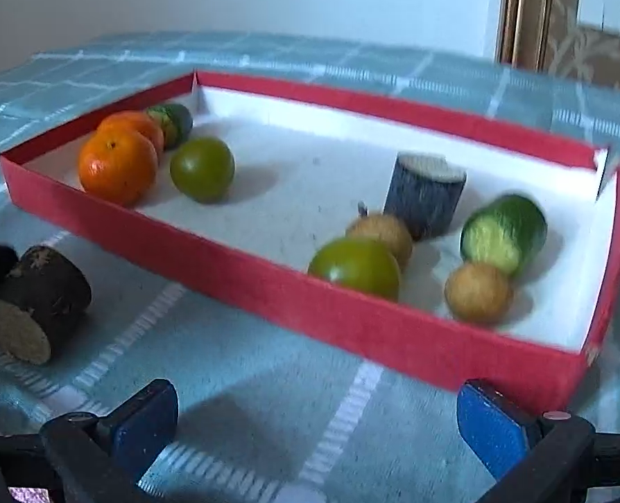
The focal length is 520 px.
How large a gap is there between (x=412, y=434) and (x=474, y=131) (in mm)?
208

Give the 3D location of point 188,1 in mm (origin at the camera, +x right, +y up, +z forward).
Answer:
(-229, 470, 874)

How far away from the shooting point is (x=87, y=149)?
0.841 ft

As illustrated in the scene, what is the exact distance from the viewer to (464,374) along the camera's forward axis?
15.7cm

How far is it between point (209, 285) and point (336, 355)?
0.188 ft

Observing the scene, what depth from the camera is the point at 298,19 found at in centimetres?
86.7

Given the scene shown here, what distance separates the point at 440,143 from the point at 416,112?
0.025 m

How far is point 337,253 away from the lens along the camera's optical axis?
0.185m

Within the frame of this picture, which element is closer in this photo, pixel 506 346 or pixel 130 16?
pixel 506 346

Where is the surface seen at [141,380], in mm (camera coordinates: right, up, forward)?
(-60, -45, 172)

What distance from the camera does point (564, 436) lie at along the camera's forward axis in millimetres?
80

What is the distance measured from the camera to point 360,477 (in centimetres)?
14.1

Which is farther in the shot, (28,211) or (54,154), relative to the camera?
(54,154)

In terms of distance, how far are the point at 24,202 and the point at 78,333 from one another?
12.1cm

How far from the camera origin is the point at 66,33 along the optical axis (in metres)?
0.936

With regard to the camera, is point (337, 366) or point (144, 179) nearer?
point (337, 366)

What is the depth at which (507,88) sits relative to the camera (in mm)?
483
